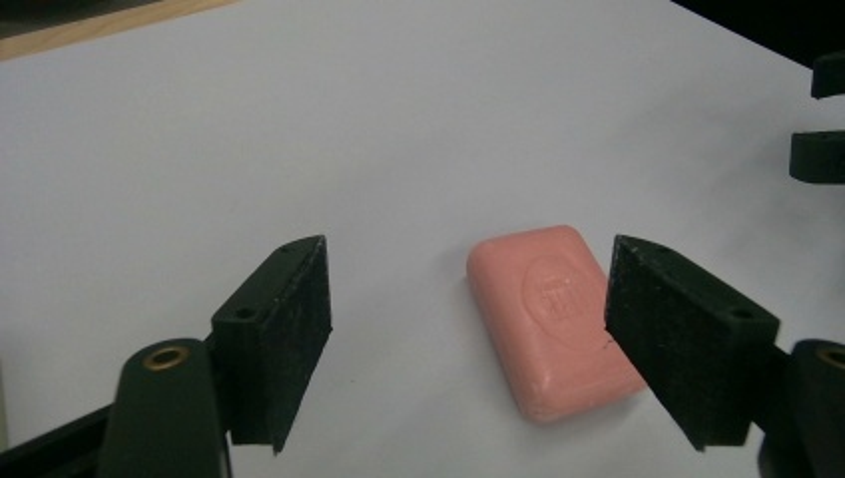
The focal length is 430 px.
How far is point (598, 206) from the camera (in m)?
0.241
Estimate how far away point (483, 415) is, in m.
0.172
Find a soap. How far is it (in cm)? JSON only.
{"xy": [553, 317], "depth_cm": 16.8}
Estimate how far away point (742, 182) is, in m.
0.259
